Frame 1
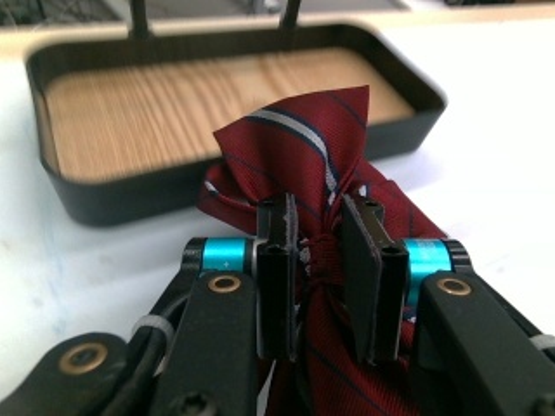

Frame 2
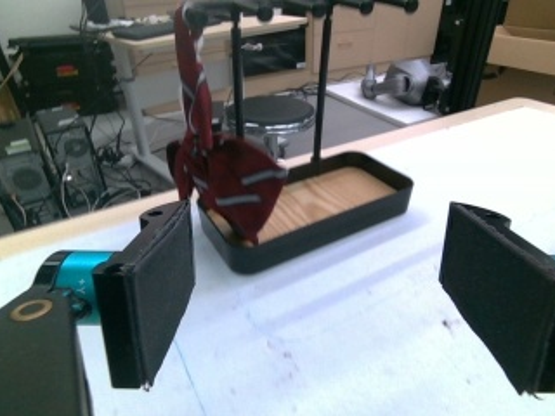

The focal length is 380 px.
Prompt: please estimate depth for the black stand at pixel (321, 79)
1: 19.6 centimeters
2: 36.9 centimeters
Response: 2

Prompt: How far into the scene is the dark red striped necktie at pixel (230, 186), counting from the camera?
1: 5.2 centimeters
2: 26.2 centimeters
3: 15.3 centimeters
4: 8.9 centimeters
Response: 2

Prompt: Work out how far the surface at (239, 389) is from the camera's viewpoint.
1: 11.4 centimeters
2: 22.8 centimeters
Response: 2

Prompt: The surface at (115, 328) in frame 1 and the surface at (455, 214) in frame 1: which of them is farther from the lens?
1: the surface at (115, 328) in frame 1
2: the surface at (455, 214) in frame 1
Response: 2

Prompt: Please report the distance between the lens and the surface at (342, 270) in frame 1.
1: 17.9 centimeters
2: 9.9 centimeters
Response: 2

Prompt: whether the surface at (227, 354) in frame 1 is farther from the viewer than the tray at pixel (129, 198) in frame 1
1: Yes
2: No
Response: 2

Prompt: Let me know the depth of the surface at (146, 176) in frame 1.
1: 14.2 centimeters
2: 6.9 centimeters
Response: 1

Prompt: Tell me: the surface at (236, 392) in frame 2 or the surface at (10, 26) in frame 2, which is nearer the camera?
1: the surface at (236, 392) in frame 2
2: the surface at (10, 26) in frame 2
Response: 1

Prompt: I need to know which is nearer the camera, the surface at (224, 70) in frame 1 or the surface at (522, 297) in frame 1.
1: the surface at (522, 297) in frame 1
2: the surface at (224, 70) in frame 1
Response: 1

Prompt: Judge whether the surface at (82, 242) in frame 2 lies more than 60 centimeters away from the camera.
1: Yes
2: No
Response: 2

